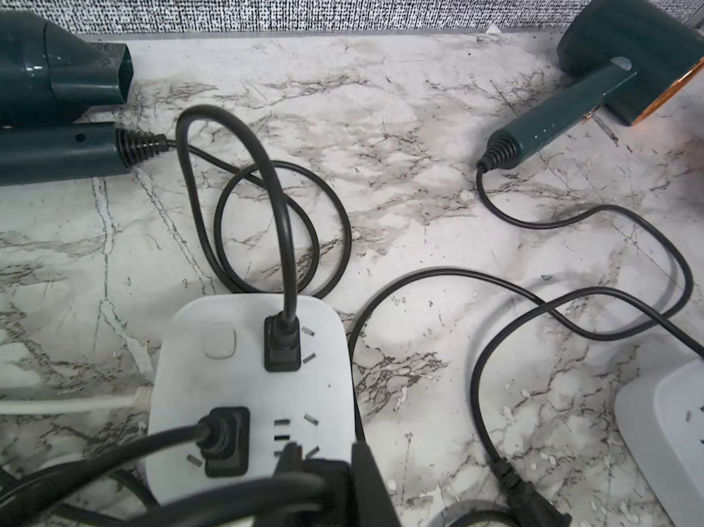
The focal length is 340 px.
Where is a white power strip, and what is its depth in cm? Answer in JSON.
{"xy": [211, 373], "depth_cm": 15.9}
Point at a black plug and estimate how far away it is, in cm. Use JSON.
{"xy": [282, 333], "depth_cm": 14.5}
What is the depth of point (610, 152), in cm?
32.5
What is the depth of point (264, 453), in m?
0.148
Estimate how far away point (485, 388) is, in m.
0.212
